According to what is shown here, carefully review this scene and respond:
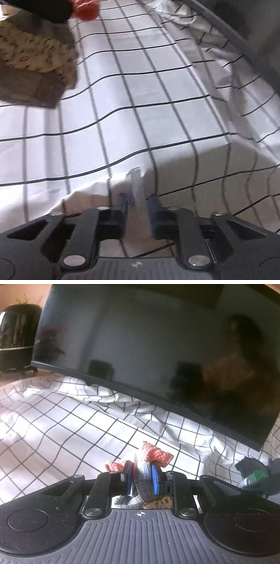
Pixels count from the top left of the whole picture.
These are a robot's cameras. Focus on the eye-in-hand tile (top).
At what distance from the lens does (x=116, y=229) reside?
0.286 ft

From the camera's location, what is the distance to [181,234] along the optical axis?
71mm

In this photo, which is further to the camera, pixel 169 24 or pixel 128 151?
pixel 169 24

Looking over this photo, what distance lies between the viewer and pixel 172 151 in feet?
0.595

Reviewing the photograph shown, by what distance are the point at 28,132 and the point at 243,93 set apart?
12.17 inches

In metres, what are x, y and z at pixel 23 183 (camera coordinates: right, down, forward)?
(-0.102, 0.037, 0.164)

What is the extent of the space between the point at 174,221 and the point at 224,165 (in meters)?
0.134

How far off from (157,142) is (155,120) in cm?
2.4

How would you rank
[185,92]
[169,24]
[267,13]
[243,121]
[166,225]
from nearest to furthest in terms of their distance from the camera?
[166,225], [267,13], [185,92], [243,121], [169,24]

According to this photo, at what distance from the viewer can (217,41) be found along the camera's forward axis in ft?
1.084

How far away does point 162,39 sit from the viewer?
278mm

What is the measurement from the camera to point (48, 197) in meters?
0.160

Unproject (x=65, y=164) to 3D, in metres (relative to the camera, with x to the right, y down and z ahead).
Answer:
(-0.067, 0.022, 0.183)

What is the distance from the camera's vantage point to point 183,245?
0.064m

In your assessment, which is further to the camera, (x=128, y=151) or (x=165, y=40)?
(x=165, y=40)

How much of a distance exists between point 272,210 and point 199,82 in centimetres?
18.0

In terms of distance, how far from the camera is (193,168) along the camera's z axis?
187mm

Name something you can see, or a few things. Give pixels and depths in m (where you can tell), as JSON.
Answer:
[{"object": "checked cloth", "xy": [134, 99], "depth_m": 0.208}, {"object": "red cuff", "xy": [86, 4]}]
